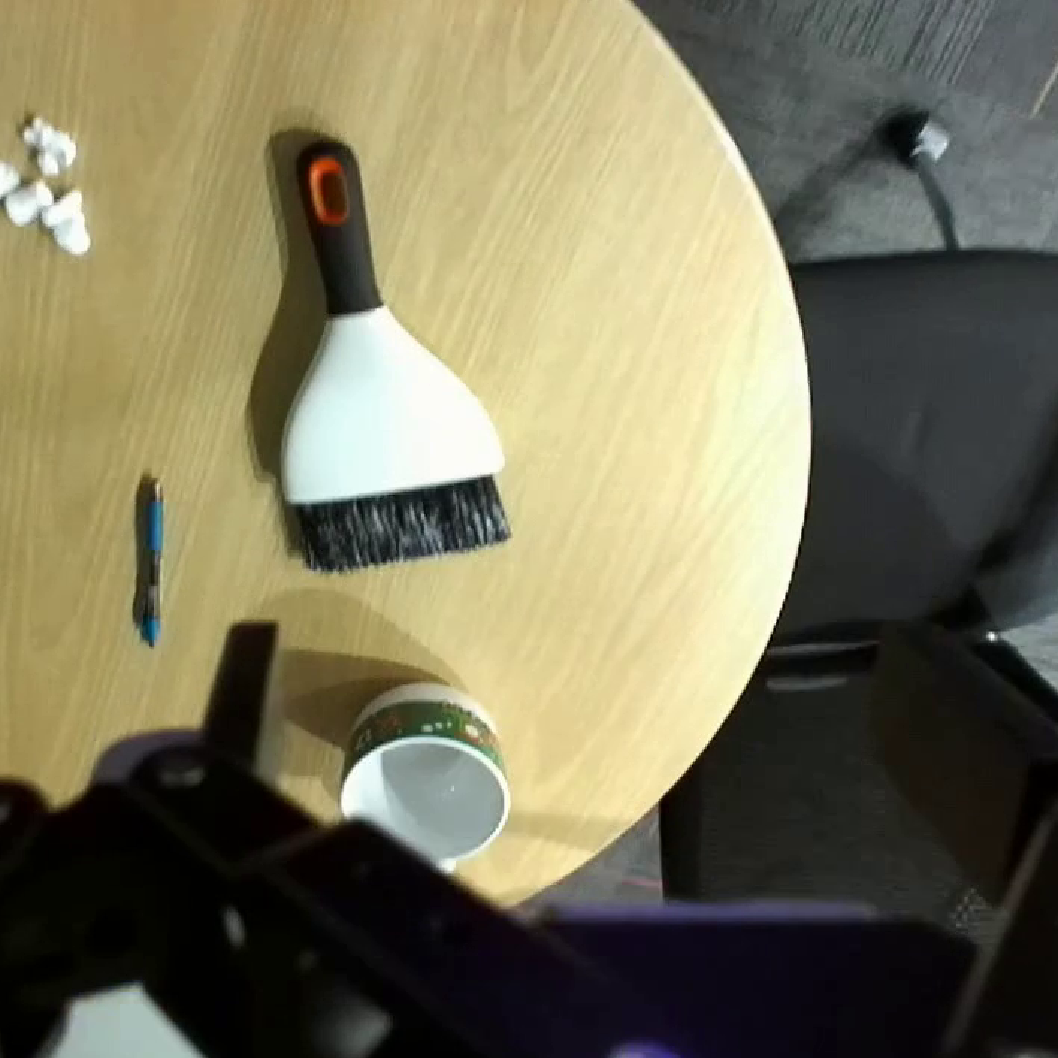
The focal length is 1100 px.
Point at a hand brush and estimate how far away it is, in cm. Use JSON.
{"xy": [395, 458], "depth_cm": 75.0}
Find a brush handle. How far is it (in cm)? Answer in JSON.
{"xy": [329, 166], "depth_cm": 63.9}
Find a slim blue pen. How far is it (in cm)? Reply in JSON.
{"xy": [156, 505], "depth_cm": 77.4}
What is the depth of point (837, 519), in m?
1.108
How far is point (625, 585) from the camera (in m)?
0.803
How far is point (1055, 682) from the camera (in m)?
1.877
